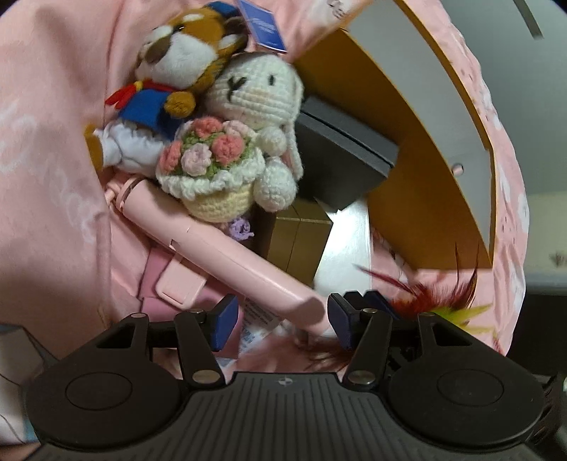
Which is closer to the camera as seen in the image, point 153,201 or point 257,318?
point 153,201

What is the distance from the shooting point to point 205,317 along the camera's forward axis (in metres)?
0.11

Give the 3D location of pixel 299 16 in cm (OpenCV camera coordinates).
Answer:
(1.6, -23.8, 21.2)

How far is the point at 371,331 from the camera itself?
0.277 ft

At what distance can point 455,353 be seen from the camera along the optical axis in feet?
0.20

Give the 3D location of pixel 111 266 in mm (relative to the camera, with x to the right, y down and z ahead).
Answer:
(-116, 19, 149)

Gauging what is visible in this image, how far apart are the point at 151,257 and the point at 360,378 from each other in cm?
14.6

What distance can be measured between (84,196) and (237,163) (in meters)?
0.08

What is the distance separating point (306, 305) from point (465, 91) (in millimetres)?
370

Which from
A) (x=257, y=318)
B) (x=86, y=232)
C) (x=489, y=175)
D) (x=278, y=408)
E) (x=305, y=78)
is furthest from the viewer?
(x=489, y=175)

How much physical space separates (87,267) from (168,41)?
0.13 m

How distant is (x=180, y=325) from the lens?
0.09m

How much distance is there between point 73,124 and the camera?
84mm

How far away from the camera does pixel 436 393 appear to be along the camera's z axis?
4.8cm

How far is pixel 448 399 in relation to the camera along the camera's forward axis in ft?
0.15

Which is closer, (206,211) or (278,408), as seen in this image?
(278,408)

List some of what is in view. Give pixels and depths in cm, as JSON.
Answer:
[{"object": "pink stick", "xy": [226, 255], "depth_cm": 14.4}]

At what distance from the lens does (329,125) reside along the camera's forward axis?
0.509 ft
